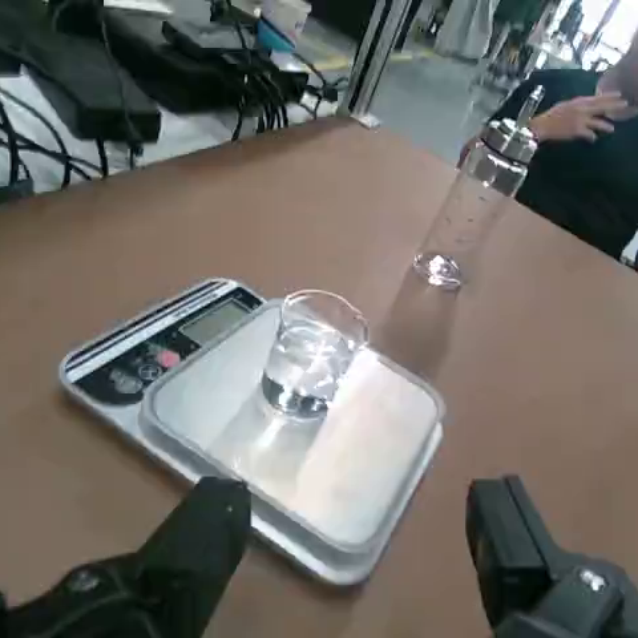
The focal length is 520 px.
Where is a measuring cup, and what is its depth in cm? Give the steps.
Position in the image: (309, 354)
Edges: (273, 343), (348, 364)
Apparent size = √((348 - 273)² + (364 - 343)²) = 78 px
True size ≈ 4.3 cm
Depth = focal length × true size / apparent size = 520 × 4.3 / 78 = 28.7 cm
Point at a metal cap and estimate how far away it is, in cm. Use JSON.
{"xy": [509, 140], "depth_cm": 46.2}
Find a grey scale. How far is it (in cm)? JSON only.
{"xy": [265, 415], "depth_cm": 29.8}
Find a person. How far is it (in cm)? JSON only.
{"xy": [624, 133], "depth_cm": 117.1}
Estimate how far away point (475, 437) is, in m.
0.394
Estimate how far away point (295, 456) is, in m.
0.284
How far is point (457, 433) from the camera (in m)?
0.390
